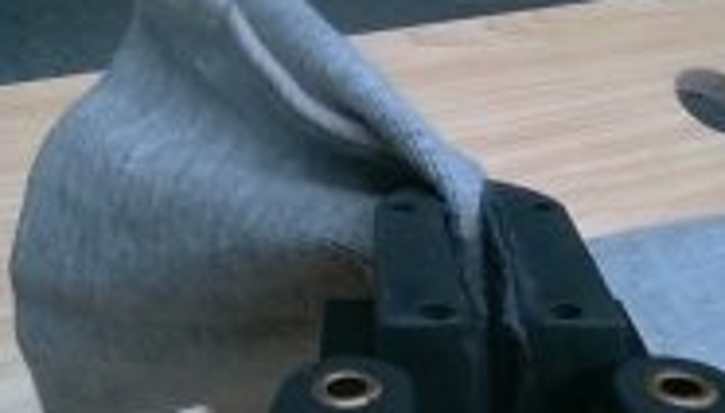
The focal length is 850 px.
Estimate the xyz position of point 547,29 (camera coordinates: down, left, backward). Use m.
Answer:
(-0.093, -0.098, -0.444)

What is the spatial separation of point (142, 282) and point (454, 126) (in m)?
0.252

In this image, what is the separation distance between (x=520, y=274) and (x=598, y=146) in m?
0.322

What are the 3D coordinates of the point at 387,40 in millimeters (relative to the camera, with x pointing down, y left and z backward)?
(-80, -12, -412)

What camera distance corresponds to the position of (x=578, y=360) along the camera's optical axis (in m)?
0.080

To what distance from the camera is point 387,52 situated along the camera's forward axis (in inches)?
16.00

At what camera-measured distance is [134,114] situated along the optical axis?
157 mm

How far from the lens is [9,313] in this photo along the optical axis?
0.285 metres

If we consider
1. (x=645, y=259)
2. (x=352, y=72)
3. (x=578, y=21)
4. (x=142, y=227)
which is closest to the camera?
(x=352, y=72)

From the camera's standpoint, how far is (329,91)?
0.423ft

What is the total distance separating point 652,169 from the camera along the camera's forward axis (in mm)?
392

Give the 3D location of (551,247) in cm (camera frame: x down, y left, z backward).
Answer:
(0.5, -2.1, -9.4)

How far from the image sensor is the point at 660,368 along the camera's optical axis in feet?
0.242

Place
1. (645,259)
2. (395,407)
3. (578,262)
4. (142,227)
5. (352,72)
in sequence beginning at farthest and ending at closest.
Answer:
(645,259) > (142,227) > (352,72) > (578,262) > (395,407)

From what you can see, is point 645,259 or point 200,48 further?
point 645,259

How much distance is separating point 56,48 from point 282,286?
3.977 feet

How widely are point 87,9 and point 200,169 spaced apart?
126.0cm

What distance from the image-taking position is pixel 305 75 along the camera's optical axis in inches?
5.21

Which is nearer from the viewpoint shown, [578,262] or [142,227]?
[578,262]

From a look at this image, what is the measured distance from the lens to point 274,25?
0.445 ft

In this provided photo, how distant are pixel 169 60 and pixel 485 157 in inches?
9.27

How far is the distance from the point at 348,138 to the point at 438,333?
0.057m
